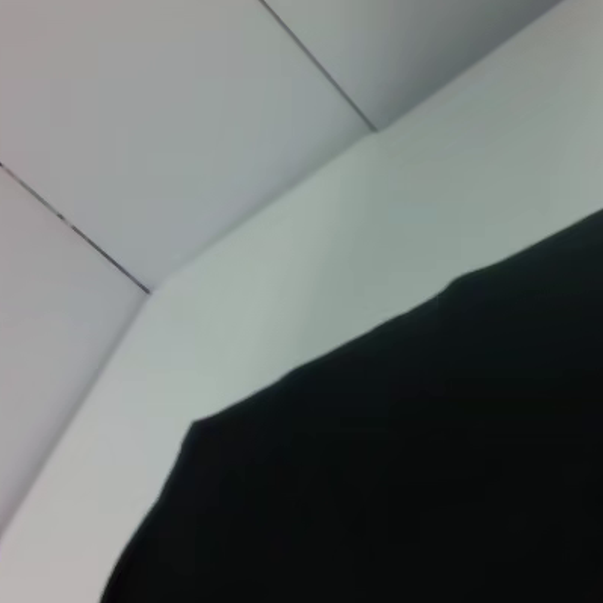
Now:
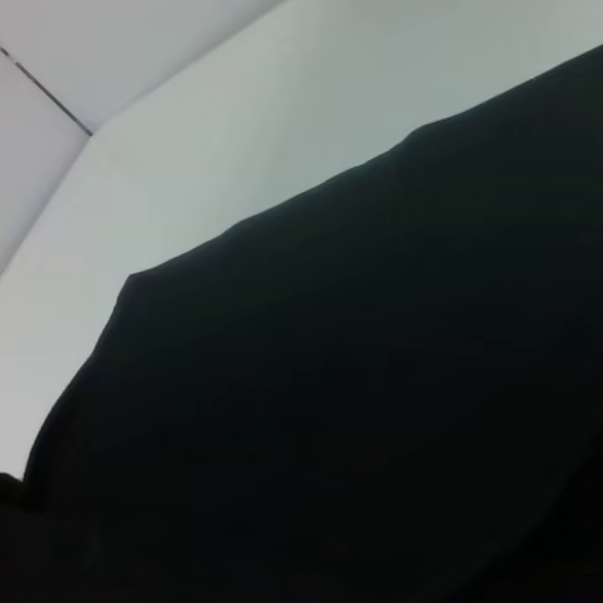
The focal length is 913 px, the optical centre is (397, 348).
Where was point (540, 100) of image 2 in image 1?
[566, 252]
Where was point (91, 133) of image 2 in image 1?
[150, 292]
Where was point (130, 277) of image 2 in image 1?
[194, 424]
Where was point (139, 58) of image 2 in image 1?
[193, 220]
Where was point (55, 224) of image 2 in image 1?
[116, 378]
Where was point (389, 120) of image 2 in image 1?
[427, 272]
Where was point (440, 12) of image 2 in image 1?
[470, 170]
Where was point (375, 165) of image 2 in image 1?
[416, 316]
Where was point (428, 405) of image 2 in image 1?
[477, 552]
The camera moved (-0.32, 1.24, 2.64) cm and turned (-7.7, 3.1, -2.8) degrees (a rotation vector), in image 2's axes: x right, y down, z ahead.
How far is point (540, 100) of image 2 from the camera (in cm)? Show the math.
Match in image 1: (566, 252)
Lens distortion: small
Corrected for the turn = (566, 252) rotated by (7.7, -3.1, 2.8) degrees = (526, 134)
Disparity in y = 134 - 100 = 34 px
Pixels from centre = 134 - 348 = -214 px
Depth = (focal length * move down - pixels from centre * move ahead) / disparity = (913 * 1.24 - (-214) * 2.64) / 34 = (1132.12 - (-564.96)) / 34 = 1697.08 / 34 = 49.9 cm
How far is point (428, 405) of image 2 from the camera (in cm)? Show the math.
Match in image 1: (477, 552)
Lens distortion: small
Corrected for the turn = (477, 552) rotated by (7.7, -3.1, 2.8) degrees = (419, 428)
Disparity in y = 428 - 405 = 23 px
Pixels from centre = 428 - 348 = 80 px
Depth = (focal length * move down - pixels from centre * move ahead) / disparity = (913 * 1.24 - 80 * 2.64) / 23 = (1132.12 - 211.2) / 23 = 920.92 / 23 = 40.0 cm
